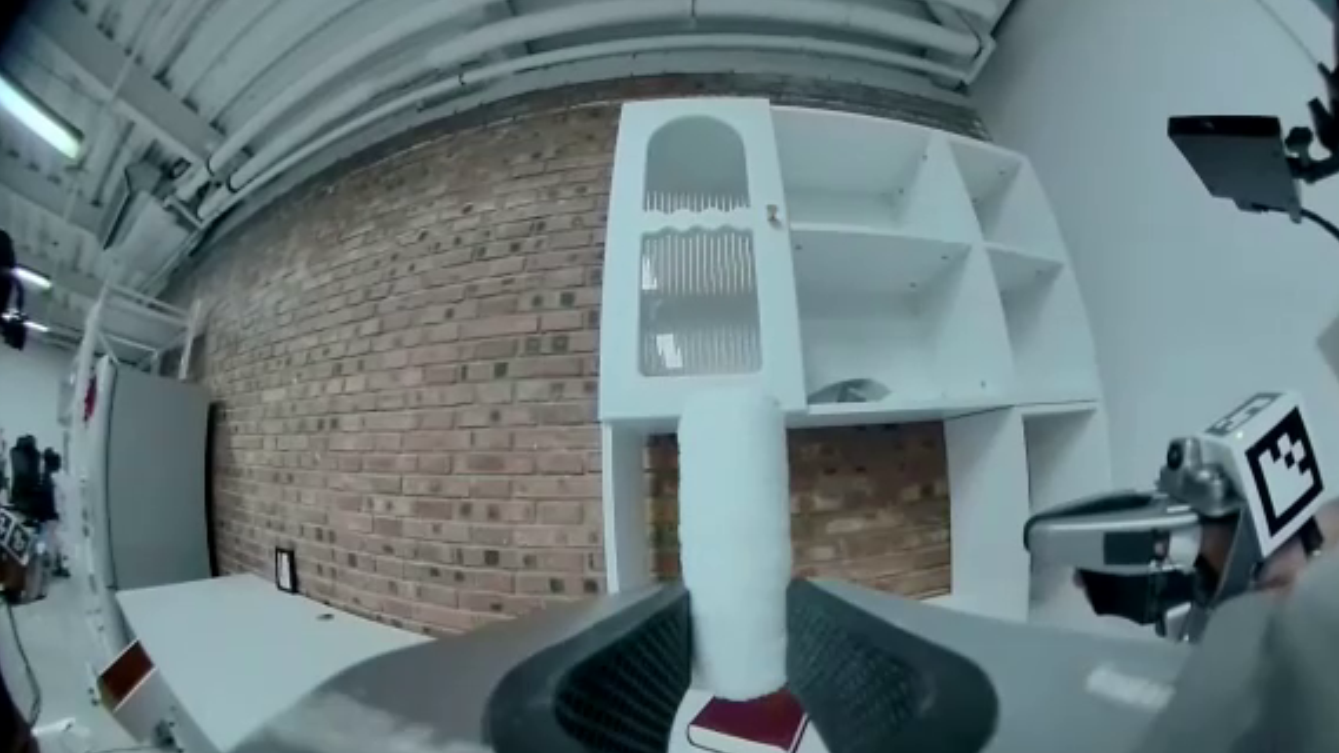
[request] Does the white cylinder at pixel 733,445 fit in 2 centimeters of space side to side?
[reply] No.
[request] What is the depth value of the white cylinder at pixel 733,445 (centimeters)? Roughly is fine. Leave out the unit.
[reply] 10
